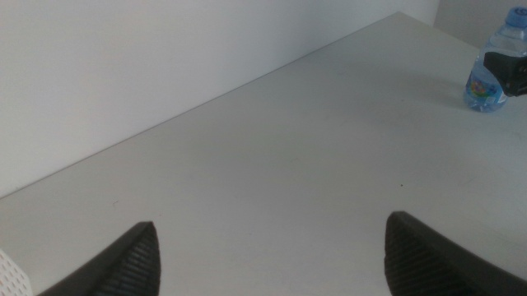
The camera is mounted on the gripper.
- sideways and vertical correction to aim the gripper at the dustbin seen at (x=9, y=275)? I need it in cm.
= left 29.0, then down 21.3
- Along the approach axis only, how far from the fingertips to the dustbin seen at (x=9, y=275)? I need it in cm. Leave out the unit.
= 24.1
